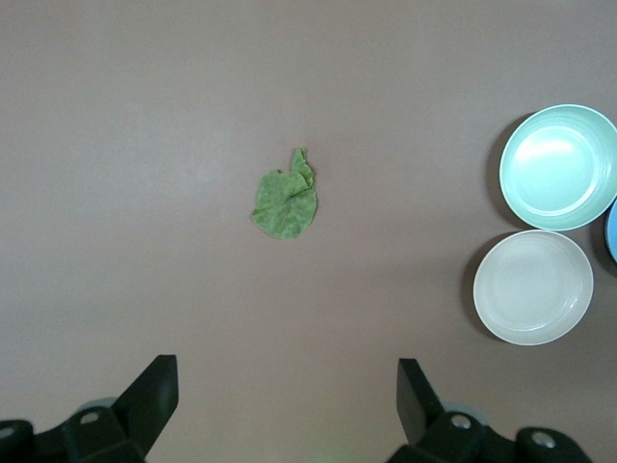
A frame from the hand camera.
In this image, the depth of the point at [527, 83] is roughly 596 mm.
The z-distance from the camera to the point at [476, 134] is 608 mm.
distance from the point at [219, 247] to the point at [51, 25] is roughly 442 mm
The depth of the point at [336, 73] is 598 mm.
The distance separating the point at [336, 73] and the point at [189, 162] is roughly 281 mm.
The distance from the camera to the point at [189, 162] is 620 mm.
